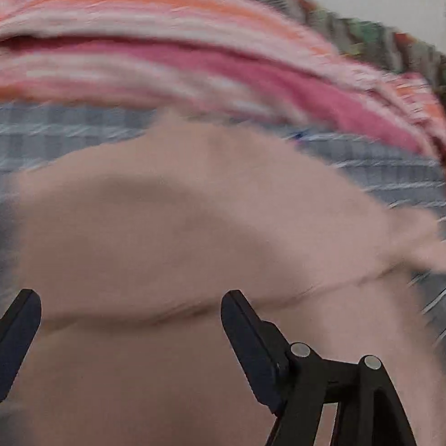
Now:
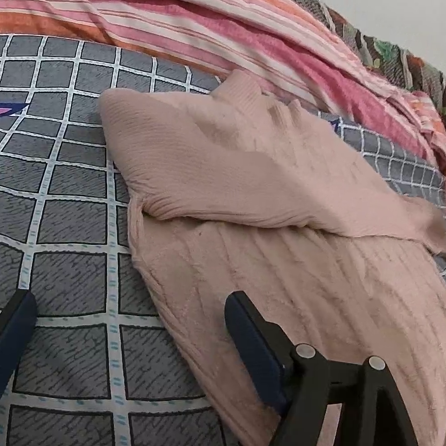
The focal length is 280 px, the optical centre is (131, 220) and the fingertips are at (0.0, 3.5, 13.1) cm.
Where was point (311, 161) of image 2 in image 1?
[263, 195]
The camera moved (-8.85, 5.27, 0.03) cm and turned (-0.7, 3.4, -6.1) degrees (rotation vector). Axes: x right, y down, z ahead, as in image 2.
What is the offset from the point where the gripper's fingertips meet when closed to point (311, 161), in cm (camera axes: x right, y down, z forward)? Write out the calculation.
In image 1: (263, 195)
Lens distortion: too large to triangulate
Depth: about 25.6 cm
Right of the camera: about 19.7 cm
Down from the camera: about -6.5 cm
Offset = (right, down, depth) - fingertips = (19.7, -6.5, 25.6) - (0.0, 3.5, 13.1) = (19.7, -10.0, 12.5) cm
Is that point where the fingertips would close? no
